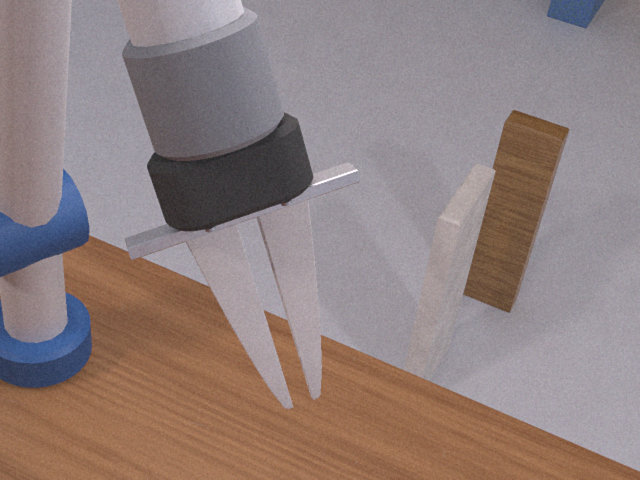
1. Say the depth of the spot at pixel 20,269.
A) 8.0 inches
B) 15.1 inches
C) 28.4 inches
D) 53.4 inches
C)
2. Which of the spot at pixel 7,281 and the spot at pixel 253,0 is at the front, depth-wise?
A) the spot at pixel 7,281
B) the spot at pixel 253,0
A)
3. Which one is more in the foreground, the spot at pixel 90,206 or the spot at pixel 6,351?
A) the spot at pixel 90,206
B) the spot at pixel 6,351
B)
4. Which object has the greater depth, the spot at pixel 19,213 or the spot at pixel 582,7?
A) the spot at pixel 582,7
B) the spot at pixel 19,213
A)
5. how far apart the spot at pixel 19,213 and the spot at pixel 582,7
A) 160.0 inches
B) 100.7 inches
B)
